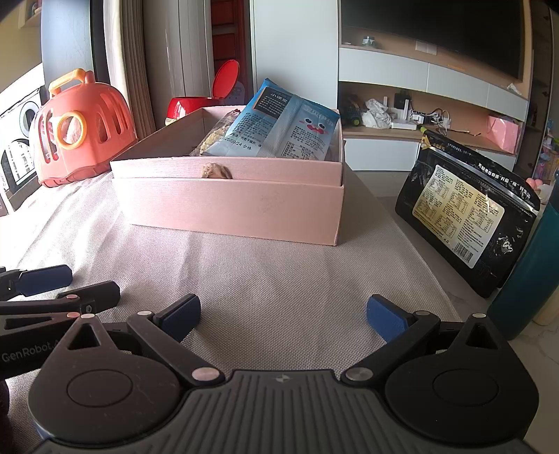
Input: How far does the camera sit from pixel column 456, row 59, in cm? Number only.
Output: 119.5
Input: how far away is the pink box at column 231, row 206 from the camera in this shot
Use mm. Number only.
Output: 193
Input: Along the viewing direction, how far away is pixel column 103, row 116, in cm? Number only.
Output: 29.6
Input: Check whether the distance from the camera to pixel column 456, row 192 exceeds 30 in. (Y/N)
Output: N
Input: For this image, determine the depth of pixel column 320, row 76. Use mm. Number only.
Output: 1198
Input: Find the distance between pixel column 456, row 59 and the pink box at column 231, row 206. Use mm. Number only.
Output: 2007
